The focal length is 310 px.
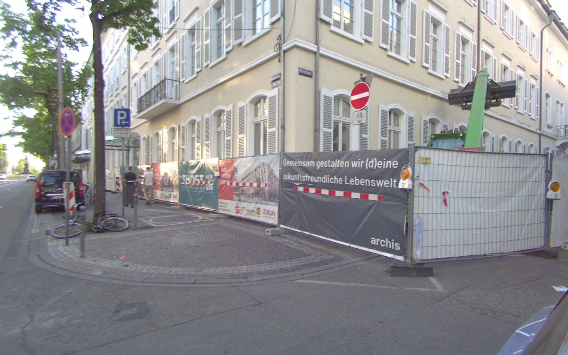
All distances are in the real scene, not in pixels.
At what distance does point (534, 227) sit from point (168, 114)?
1555 cm

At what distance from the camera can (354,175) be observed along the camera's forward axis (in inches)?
231

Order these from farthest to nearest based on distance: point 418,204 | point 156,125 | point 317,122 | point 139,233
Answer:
point 156,125 > point 317,122 > point 139,233 > point 418,204

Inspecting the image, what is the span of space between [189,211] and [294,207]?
6.00m

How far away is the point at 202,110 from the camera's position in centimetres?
1298

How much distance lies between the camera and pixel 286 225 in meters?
7.55

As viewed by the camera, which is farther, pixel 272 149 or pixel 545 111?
pixel 545 111

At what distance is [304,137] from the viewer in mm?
8515

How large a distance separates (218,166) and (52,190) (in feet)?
25.9

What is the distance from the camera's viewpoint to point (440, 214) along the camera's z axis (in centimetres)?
520

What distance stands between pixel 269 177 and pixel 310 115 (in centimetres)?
203

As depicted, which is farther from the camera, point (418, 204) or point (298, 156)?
point (298, 156)

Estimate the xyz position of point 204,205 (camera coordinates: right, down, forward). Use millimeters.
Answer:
(-2946, 994, 11439)

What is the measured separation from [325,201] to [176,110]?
11.5 m

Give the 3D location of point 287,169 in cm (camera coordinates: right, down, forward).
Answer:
(7, -19, 750)

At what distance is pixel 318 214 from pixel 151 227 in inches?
194

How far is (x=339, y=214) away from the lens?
244 inches

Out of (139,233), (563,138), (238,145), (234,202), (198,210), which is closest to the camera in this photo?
(139,233)

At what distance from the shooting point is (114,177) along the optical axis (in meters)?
22.2

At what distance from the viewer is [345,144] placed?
10225mm

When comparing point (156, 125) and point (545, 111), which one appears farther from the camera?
point (545, 111)

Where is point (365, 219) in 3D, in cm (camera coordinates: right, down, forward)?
(150, 75, 572)

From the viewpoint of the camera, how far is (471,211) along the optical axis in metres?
5.44
